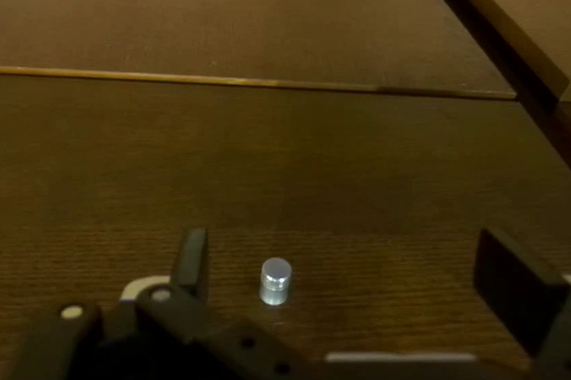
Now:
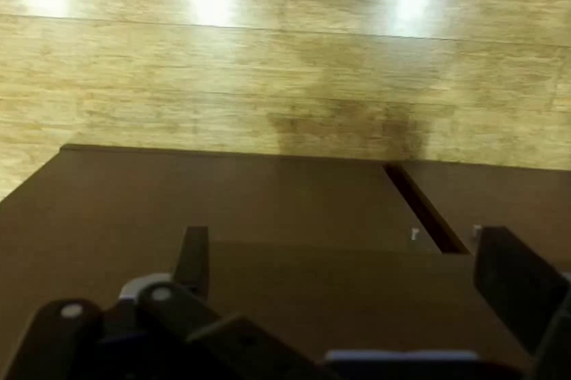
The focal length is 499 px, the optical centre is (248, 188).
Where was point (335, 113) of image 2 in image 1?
out of view
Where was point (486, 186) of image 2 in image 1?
out of view
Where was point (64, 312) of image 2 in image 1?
on the gripper
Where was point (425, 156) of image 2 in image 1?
out of view
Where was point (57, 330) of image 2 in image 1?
on the gripper
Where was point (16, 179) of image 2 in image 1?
out of view
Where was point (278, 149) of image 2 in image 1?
out of view
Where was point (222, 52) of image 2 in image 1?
out of view
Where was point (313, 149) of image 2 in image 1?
out of view
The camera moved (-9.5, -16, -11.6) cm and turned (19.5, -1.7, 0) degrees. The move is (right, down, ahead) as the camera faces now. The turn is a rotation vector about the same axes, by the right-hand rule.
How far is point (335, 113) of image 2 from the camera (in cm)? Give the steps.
In image 1: out of view, so can't triangulate
Depth ≈ 109.9 cm
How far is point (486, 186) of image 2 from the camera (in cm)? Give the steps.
In image 1: out of view, so can't triangulate
Depth ≈ 99.8 cm
